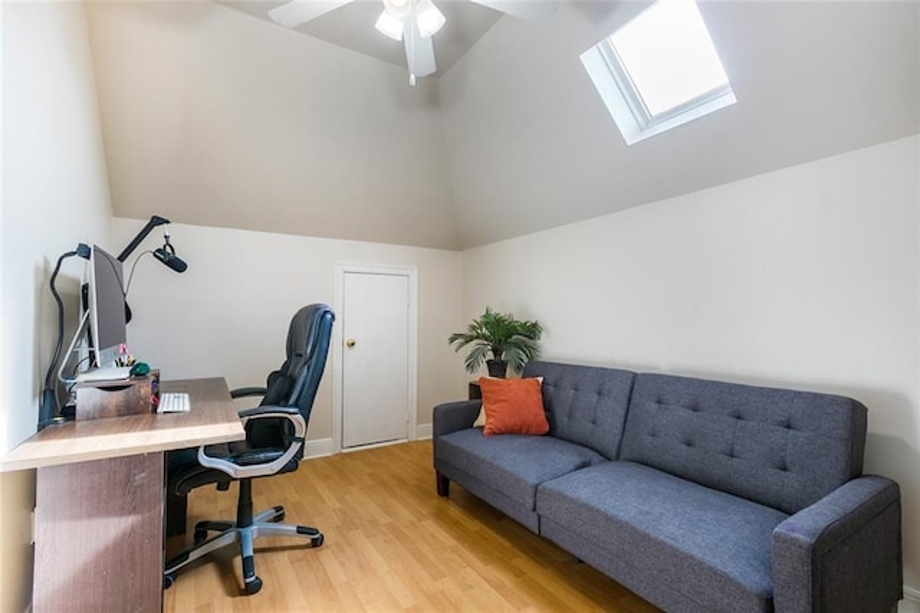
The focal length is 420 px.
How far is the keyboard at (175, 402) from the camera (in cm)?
190.5
